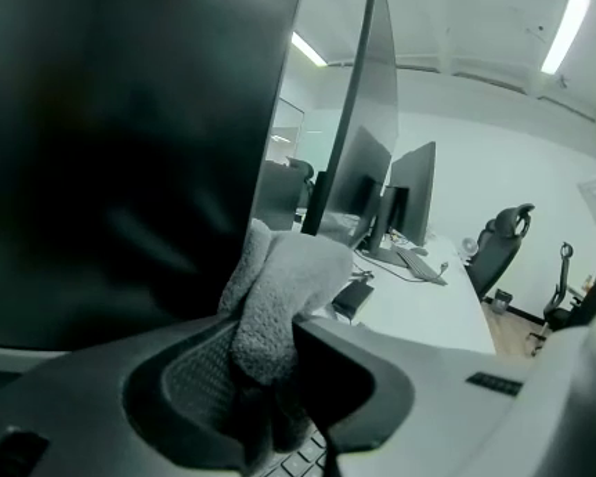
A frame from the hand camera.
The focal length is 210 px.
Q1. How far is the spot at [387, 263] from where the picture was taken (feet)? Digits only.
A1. 2.7

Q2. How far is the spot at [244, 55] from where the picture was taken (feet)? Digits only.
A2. 0.2

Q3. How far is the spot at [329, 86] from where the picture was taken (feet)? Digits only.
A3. 12.0

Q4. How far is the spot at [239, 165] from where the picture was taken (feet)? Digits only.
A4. 0.3

